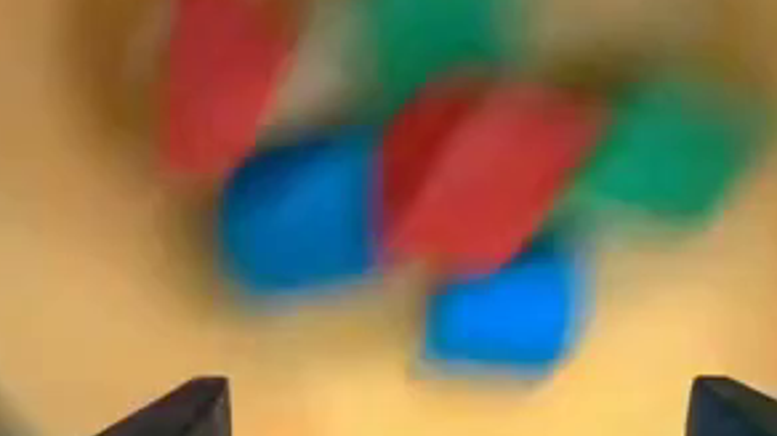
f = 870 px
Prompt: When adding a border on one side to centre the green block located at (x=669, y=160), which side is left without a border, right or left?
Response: Left.

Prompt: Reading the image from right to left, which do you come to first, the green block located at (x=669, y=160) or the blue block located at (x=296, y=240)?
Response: The green block.

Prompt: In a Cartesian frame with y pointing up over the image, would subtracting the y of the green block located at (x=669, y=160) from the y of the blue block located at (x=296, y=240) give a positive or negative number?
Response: Negative.

